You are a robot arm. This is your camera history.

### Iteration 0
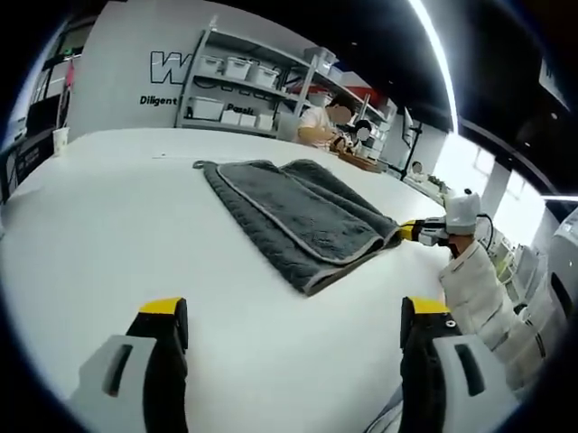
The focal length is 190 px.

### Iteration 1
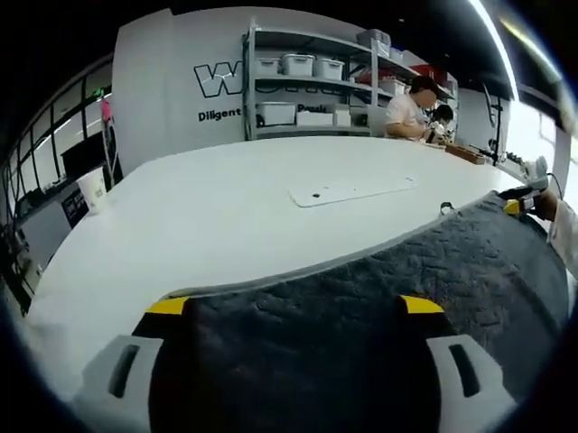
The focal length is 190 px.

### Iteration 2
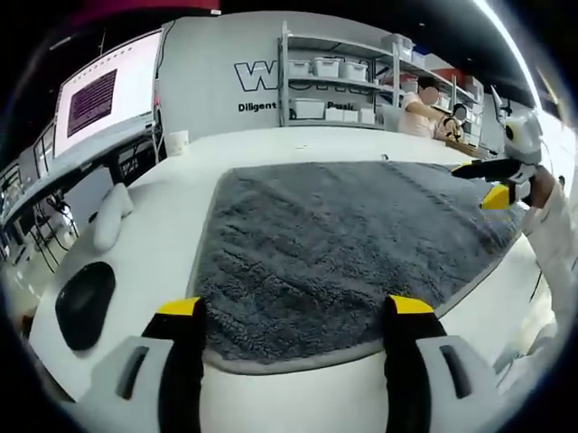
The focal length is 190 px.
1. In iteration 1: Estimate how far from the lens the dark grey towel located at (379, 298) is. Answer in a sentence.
I'd say 0.10m.
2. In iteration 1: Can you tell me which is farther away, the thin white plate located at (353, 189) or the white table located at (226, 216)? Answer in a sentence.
I think the thin white plate.
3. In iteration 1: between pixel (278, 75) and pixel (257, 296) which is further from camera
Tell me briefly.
pixel (278, 75)
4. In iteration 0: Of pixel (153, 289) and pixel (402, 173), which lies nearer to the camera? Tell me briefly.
Going with pixel (153, 289).
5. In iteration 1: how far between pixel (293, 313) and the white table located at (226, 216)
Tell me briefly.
Estimated: 0.15m.
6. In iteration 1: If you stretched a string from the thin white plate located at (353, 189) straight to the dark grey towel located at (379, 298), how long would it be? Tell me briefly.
Approximately 0.20m.
